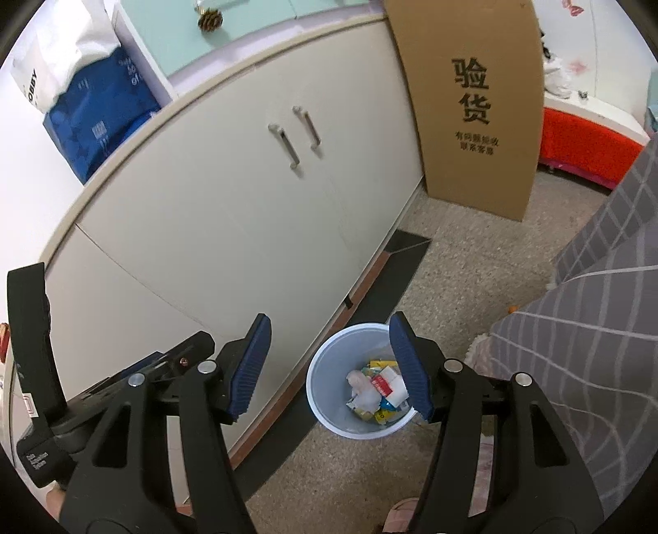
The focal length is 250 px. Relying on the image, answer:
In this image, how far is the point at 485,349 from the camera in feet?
1.117

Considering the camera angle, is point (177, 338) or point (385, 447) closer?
point (177, 338)

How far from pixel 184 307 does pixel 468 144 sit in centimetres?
91.7

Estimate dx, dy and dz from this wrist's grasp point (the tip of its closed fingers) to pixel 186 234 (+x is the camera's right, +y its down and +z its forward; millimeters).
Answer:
(-229, -66, 228)

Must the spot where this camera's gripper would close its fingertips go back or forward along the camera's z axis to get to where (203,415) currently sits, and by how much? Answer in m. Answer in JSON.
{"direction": "back", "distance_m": 0.077}

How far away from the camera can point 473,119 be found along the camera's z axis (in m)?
0.622

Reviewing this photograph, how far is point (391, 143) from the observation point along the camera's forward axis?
28.93 inches

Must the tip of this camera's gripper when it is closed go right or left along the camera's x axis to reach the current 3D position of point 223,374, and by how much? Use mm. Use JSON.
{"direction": "left", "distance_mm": 37}

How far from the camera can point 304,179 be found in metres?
0.519

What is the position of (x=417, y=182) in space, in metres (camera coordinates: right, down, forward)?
(0.356, -0.289, 0.967)

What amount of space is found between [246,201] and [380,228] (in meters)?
0.521

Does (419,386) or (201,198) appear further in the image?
(201,198)

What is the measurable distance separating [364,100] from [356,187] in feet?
0.798

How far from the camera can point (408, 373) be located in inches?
3.37

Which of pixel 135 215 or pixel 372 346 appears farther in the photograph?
pixel 372 346

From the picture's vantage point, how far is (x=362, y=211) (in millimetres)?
723

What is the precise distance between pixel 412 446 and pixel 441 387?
0.684 meters

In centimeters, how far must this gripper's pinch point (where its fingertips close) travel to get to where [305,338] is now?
61.3

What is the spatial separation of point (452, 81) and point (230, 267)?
2.544 feet

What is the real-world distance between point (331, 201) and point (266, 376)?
0.491 metres

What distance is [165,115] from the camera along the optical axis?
0.871 feet

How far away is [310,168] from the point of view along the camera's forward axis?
1.703 ft

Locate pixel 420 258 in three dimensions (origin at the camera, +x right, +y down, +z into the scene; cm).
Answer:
(32.5, 2.1, 86.8)

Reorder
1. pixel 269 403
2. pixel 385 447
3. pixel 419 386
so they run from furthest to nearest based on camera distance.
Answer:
1. pixel 269 403
2. pixel 385 447
3. pixel 419 386

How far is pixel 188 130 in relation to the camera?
0.989 feet

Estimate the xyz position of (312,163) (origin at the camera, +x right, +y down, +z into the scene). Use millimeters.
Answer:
(-38, -192, 519)

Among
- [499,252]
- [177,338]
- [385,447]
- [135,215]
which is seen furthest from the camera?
[499,252]
